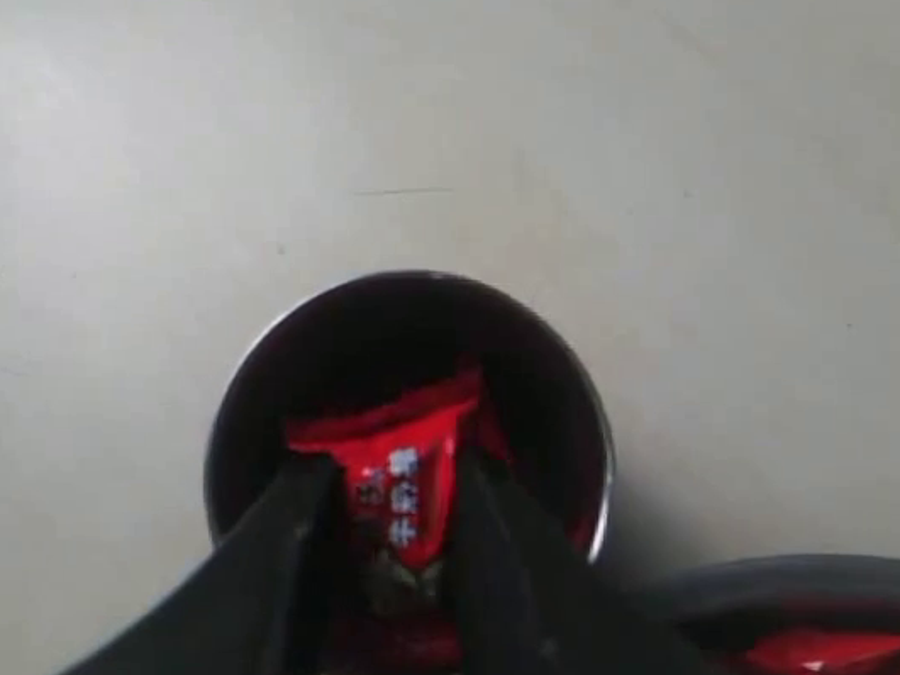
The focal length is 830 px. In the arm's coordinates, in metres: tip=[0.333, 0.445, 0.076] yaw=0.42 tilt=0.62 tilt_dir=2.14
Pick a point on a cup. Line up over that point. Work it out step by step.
Cup: at (241, 409)
Going straight down, the gripper lands at: (395, 510)
Gap right in the image: about -0.029 m
Gap up in the image: about 0.017 m
Image right, in the arm's axes = (cos(yaw), sin(yaw)) = (cos(0.42), sin(0.42)) = (0.913, 0.408)
Image up, in the arm's axes = (-sin(yaw), cos(yaw)) = (-0.408, 0.913)
Move = gap right * image right + gap up * image up = -0.029 * (0.913, 0.408) + 0.017 * (-0.408, 0.913) = (-0.033, 0.004) m
New position = tip + move = (0.333, 0.445) + (-0.033, 0.004) = (0.300, 0.449) m
Distance to move = sqrt((-0.033)^2 + 0.004^2) = 0.033 m
Lined up to begin with (within 0.02 m)? 0.033 >= 0.02, so no
